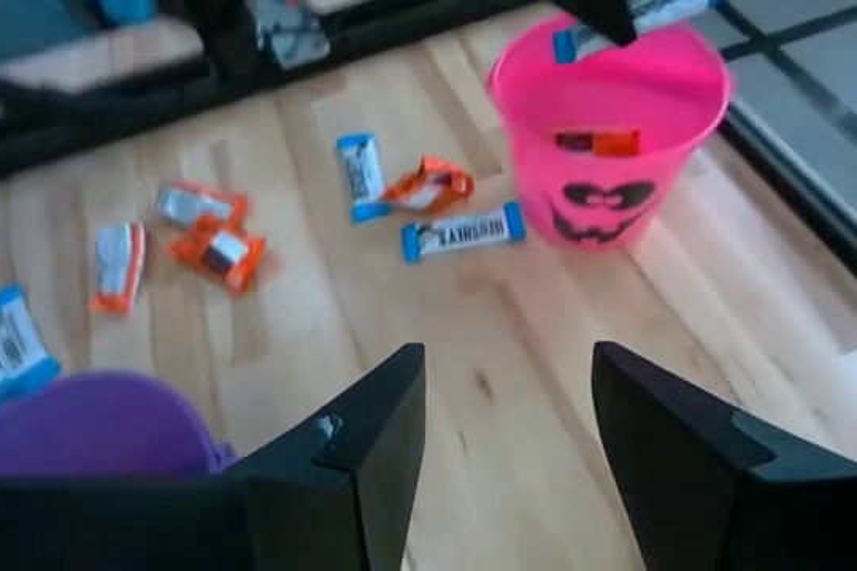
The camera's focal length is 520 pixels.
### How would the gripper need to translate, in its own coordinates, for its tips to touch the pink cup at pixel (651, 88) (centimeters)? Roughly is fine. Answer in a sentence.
The pink cup is 12 centimetres to the right, 6 centimetres up and 31 centimetres forward.

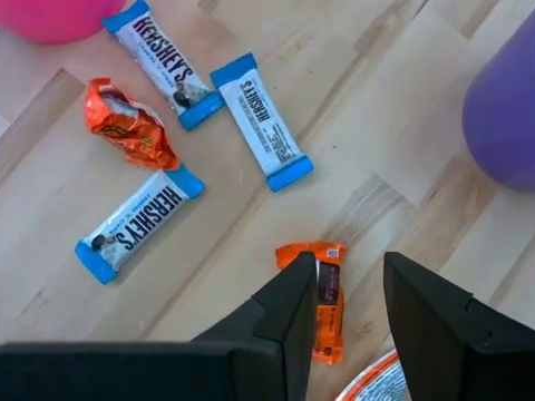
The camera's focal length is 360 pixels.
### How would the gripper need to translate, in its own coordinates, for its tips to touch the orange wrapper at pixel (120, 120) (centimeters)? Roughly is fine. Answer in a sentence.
The orange wrapper at pixel (120, 120) is 14 centimetres to the left, 3 centimetres up and 14 centimetres forward.

